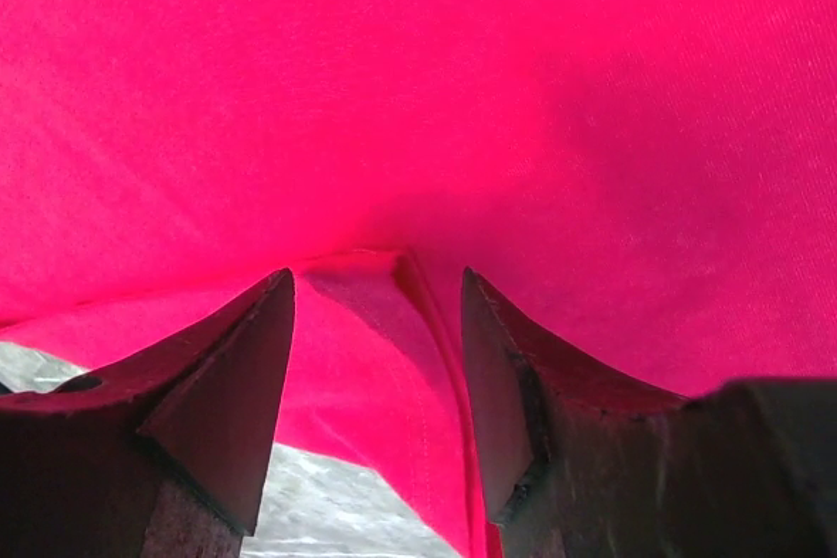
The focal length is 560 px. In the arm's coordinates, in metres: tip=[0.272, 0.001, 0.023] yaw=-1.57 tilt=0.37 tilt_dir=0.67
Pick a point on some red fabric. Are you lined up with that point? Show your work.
Red fabric: pixel (558, 85)
Spot straight below the gripper: (377, 278)
Error right in the image ≈ 0.039 m
Error up in the image ≈ 0.056 m
Image right, in the arm's axes = (cos(yaw), sin(yaw)) = (cos(-1.57), sin(-1.57)) = (0.001, -1.000)
Image up, in the arm's axes = (-sin(yaw), cos(yaw)) = (1.000, 0.001)
Move = error right × image right + error up × image up = 0.039 × (0.001, -1.000) + 0.056 × (1.000, 0.001) = (0.056, -0.039) m
Goal = tip + move = (0.272, 0.001) + (0.056, -0.039) = (0.328, -0.038) m
Length of the move = √(0.056² + (-0.039)²) = 0.068 m
Lined up (within 0.02 m)? 0.068 ≥ 0.02, so no
